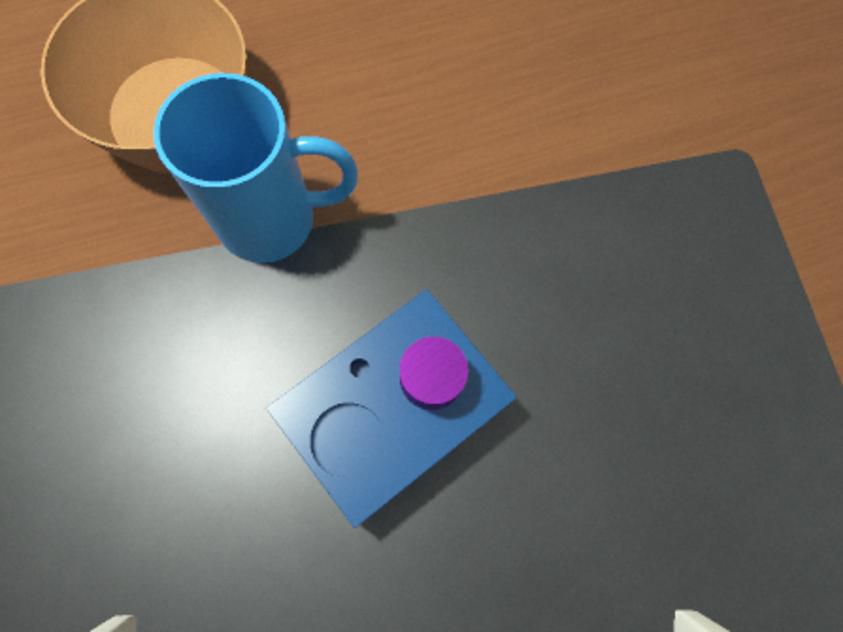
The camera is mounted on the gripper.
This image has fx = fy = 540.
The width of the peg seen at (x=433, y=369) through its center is 3.9 centimeters.
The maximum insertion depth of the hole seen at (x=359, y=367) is 1.2 centimeters.
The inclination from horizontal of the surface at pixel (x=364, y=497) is 0°.
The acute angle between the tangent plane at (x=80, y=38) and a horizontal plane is 74°.
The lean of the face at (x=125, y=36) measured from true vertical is 19°.
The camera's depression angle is 72°.
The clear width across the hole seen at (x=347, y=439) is 4.5 centimeters.
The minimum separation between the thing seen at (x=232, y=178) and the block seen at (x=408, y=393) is 8.2 centimeters.
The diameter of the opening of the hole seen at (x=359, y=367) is 1.2 centimeters.
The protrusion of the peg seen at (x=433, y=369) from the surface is 2.6 centimeters.
